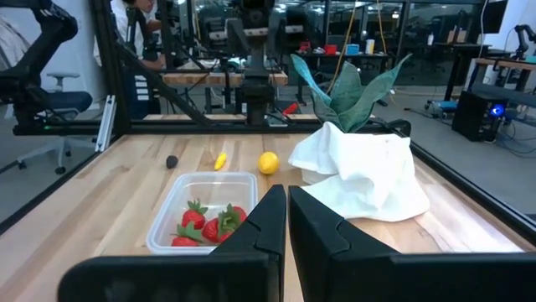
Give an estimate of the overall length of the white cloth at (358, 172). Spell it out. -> twenty-one centimetres
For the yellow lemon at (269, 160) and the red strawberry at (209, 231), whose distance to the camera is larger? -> the yellow lemon
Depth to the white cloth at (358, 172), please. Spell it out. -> forty centimetres
